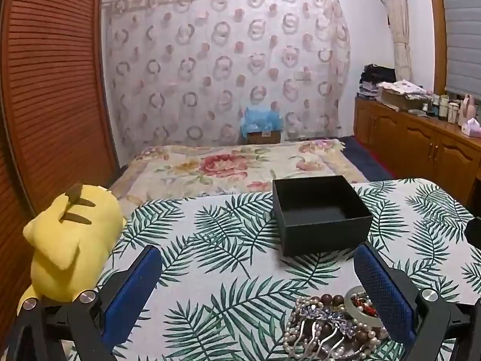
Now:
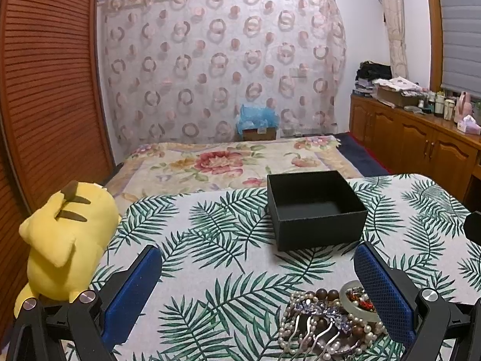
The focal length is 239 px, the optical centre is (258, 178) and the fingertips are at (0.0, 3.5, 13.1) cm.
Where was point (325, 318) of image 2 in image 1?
[330, 323]
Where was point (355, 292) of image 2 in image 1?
[359, 298]
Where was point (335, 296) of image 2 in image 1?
[340, 302]
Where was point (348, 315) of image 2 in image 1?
[352, 320]
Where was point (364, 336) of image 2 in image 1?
[368, 341]
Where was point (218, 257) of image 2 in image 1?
[223, 262]
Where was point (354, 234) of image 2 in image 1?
[359, 239]
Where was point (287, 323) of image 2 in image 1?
[292, 328]
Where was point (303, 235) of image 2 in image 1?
[308, 240]
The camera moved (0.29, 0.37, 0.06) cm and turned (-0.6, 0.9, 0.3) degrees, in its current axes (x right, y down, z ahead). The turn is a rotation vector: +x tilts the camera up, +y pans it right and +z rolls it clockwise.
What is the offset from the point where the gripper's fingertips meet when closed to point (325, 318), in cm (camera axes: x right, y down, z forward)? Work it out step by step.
Match in image 1: (330, 323)
Lens distortion: too large to triangulate
Depth by eye ≈ 20.3 cm
Right of the camera ≈ 6.7 cm
Down from the camera ≈ 14.0 cm
From the fingertips = (right, down, depth) - fingertips = (6.7, 14.0, 20.3) - (0.0, 3.5, 13.1) = (6.7, 10.5, 7.2) cm
Between the fingers? no
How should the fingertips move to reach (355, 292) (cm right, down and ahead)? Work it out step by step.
Match in image 1: (359, 298)
Lens distortion: too large to triangulate
Depth by eye ≈ 23.2 cm
Right of the camera ≈ 11.0 cm
Down from the camera ≈ 12.9 cm
From the fingertips = (right, down, depth) - fingertips = (11.0, 12.9, 23.2) - (0.0, 3.5, 13.1) = (11.0, 9.4, 10.1) cm
Between the fingers? no
